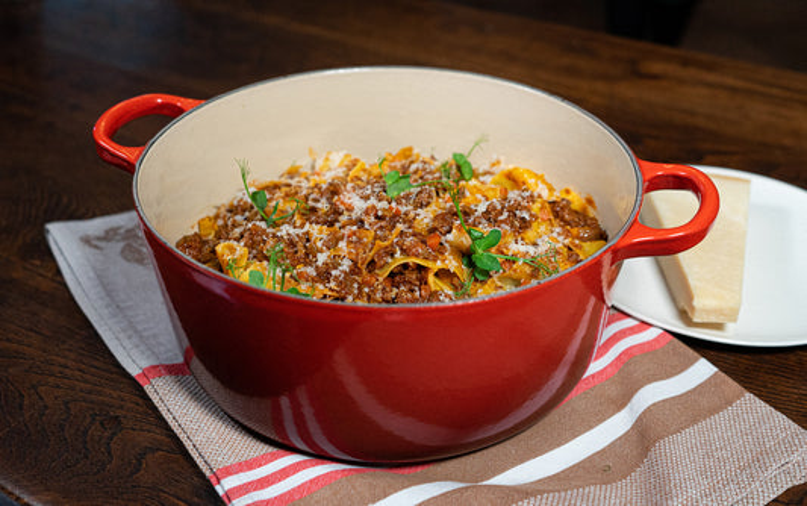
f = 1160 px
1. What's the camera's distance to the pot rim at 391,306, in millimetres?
Maybe 513 mm.
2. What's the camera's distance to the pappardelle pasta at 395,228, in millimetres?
Maybe 660 mm.
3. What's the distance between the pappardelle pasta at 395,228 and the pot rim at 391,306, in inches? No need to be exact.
The distance is about 6 in.
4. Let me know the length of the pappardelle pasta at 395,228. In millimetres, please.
Probably 243 mm.
